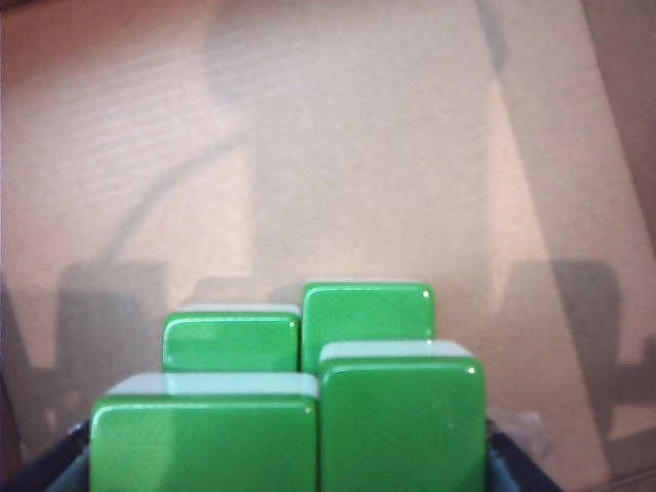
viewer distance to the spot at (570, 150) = 5.3 in
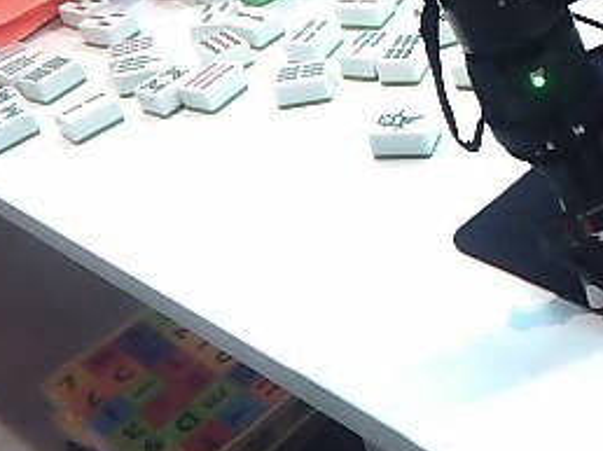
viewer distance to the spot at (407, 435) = 21.2 in
